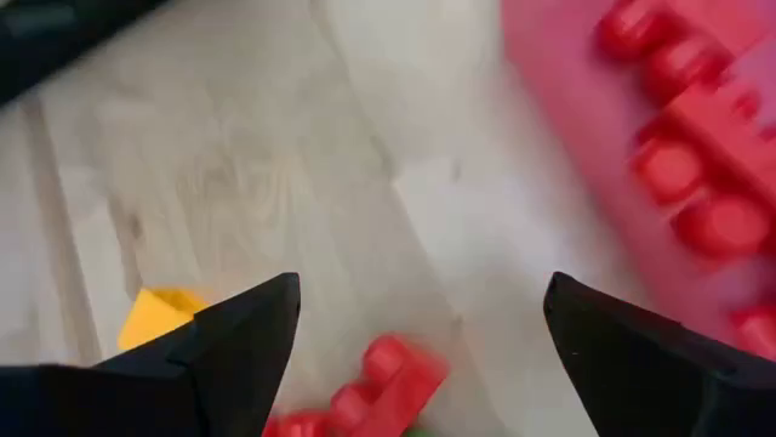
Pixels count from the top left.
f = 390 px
vertical distance from gripper axis to the yellow block at (165, 307) (gripper frame)?
a. down: 7.6 centimetres
b. up: 7.6 centimetres
a

Required end-effector translation to the pink tray at (586, 89)?
a. right: 10.3 centimetres; up: 4.7 centimetres; forward: 14.1 centimetres
b. left: 10.3 centimetres; down: 4.7 centimetres; forward: 14.1 centimetres
c. right: 10.3 centimetres; down: 4.7 centimetres; forward: 14.1 centimetres
d. left: 10.3 centimetres; up: 4.7 centimetres; forward: 14.1 centimetres
a

Along the gripper's forward direction, how far do the fingertips have left to the yellow block at (165, 307)?
a. 1.4 centimetres
b. 5.4 centimetres
c. 10.6 centimetres
d. 2.8 centimetres
c

does the tool need to go right to center on the yellow block at (165, 307)
a. Yes
b. No
b

